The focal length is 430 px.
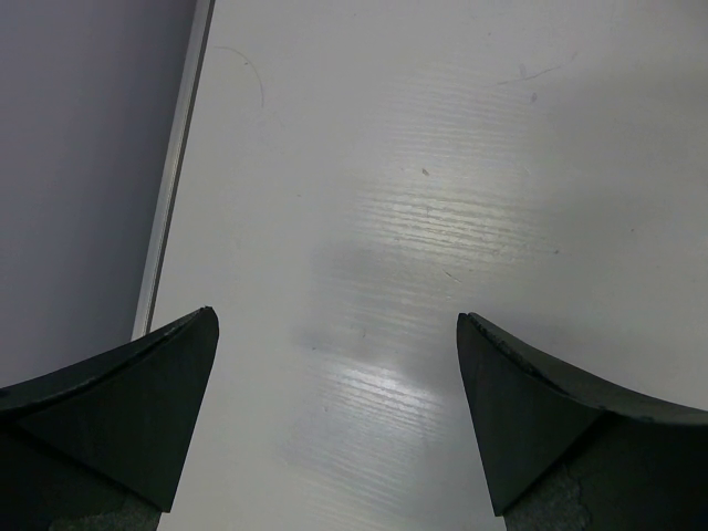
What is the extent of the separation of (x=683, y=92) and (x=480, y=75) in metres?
0.093

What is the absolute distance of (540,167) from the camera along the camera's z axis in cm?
21.6

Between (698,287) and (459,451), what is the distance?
13.7cm

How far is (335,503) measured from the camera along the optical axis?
24.0 cm

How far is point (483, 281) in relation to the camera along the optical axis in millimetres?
222

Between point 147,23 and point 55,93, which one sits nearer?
point 55,93

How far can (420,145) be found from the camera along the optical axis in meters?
0.233

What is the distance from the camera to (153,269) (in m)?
0.287

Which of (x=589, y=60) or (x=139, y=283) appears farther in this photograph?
(x=139, y=283)

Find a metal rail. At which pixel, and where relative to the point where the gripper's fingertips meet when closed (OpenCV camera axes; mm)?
(177, 166), offset (-109, -84, 133)

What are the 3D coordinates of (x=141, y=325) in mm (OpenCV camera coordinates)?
(-143, 39, 291)

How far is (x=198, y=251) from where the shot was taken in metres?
0.270

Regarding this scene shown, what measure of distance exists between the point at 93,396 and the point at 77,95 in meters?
0.242

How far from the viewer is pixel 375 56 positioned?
0.792ft

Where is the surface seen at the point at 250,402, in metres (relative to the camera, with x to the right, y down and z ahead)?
(-0.060, 0.079, 0.256)

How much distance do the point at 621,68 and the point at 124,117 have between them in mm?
291

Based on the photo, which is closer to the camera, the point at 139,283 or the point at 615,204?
the point at 615,204

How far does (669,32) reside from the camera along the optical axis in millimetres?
202
